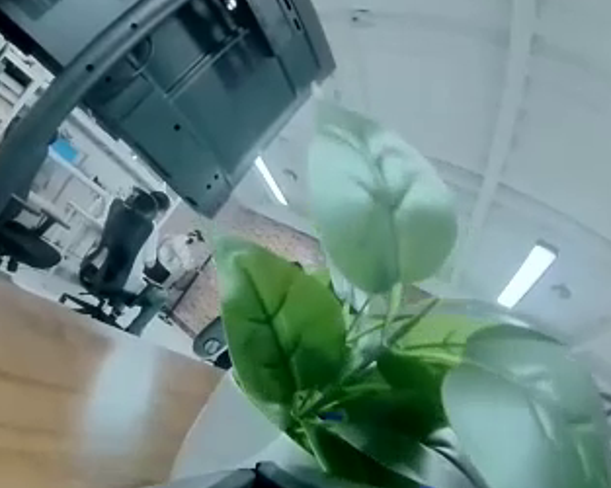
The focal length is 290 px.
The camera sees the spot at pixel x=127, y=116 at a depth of 0.5 m.
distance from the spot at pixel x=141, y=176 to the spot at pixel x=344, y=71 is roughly 2.2 m
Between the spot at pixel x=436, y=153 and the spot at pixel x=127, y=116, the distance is 2.7 m.
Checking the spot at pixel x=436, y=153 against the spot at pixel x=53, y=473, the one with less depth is the spot at pixel x=53, y=473.
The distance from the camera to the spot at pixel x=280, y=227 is 4.7 m.
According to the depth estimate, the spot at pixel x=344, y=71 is 2.5 m from the camera.
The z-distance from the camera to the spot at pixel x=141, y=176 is 3.0 m.
